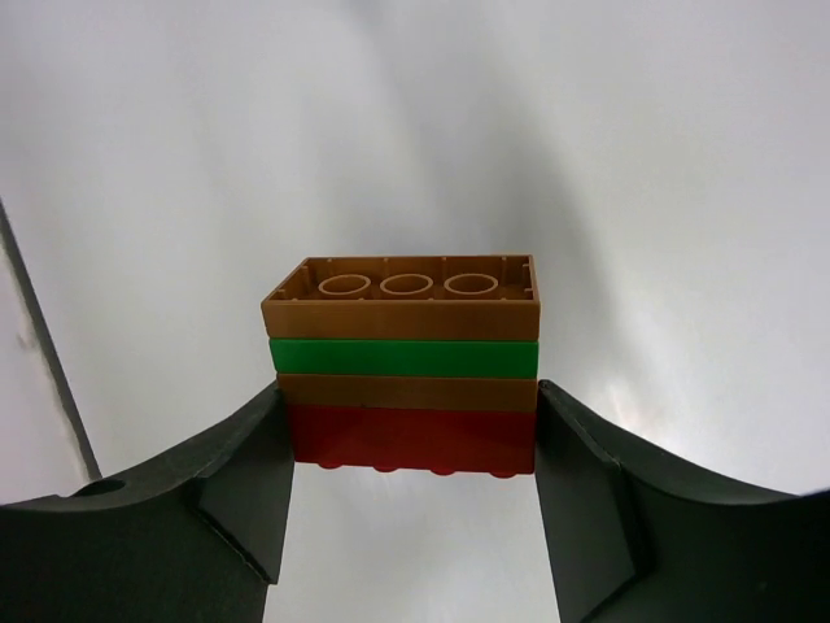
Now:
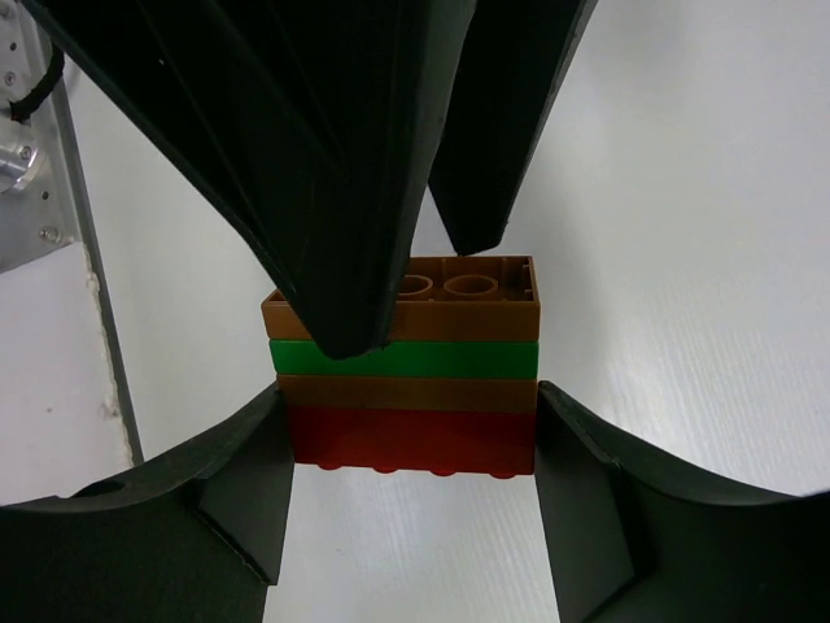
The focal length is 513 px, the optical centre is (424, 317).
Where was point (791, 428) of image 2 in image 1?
[716, 252]
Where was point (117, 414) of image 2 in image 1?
[36, 348]
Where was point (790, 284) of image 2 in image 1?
[702, 98]
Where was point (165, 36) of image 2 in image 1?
moved
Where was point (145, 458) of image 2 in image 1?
[71, 387]
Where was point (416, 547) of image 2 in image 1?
hidden
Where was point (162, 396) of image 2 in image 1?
[79, 321]
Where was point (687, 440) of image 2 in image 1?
[611, 281]
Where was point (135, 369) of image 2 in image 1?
[48, 297]
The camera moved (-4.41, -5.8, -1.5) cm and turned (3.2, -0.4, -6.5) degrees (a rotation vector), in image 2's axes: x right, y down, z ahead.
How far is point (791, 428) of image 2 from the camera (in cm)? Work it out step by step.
In image 1: (716, 252)
Lens distortion: small
Without the rotation = (716, 252) rotated by (-3.2, 0.4, 6.5) degrees = (724, 314)
Parallax in y = 314 - 428 = -114 px
Pixels from centre = 314 - 317 = -3 px
Depth = (focal length · move down - pixels from centre · move ahead) / parallax = (513 · (-5.8) - (-3) · (-1.5)) / (-114) = (-2975.4 - 4.5) / (-114) = -2979.9 / (-114) = 26.1 cm
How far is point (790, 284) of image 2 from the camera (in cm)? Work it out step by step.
In image 1: (702, 98)
Lens distortion: small
Without the rotation = (702, 98) rotated by (-3.2, 0.4, 6.5) degrees = (722, 162)
Parallax in y = 162 - 284 = -122 px
Pixels from centre = 162 - 317 = -155 px
Depth = (focal length · move down - pixels from centre · move ahead) / parallax = (513 · (-5.8) - (-155) · (-1.5)) / (-122) = (-2975.4 - 232.5) / (-122) = -3207.9 / (-122) = 26.3 cm
